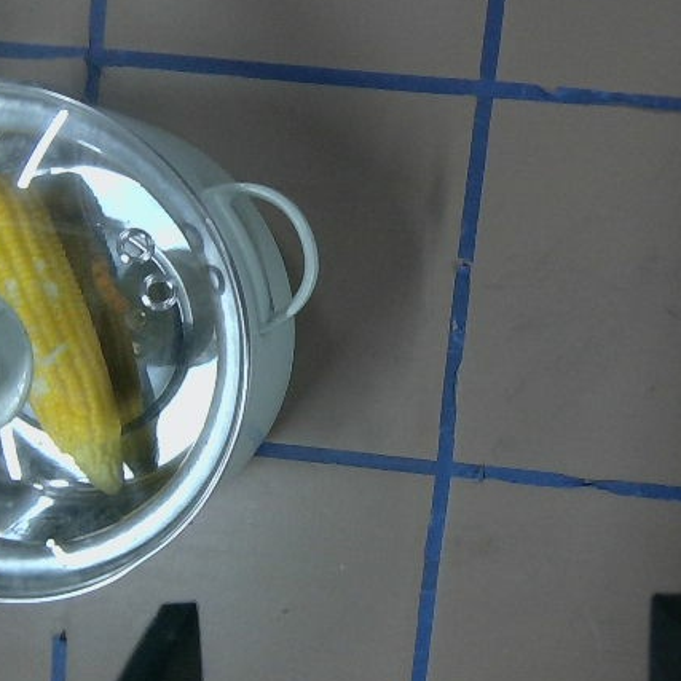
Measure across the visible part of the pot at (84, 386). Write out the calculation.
Physical size ~ 23.3 cm
Edge pixels: (84, 106), (84, 590)
Apparent size = 590 - 106 = 484 px
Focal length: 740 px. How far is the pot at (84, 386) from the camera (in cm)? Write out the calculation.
Depth = focal length * physical size / apparent size = 740 * 23.3 / 484 = 35.6 cm
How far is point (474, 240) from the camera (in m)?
0.459
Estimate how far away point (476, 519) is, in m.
0.480
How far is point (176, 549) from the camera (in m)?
0.496
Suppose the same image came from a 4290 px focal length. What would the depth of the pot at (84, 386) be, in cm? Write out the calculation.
Depth = focal length * physical size / apparent size = 4290 * 23.3 / 484 = 206.5 cm
